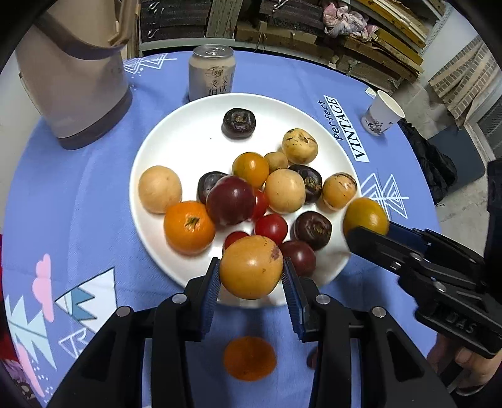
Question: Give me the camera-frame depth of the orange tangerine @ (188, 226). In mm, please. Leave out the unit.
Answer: 146

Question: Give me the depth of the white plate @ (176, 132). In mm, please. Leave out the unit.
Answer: 206

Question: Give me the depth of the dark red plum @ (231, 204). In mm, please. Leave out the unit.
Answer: 143

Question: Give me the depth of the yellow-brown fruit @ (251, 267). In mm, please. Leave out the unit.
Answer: 102

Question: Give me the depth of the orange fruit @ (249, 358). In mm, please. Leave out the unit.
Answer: 132

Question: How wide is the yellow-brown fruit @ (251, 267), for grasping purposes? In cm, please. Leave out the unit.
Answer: 3.7

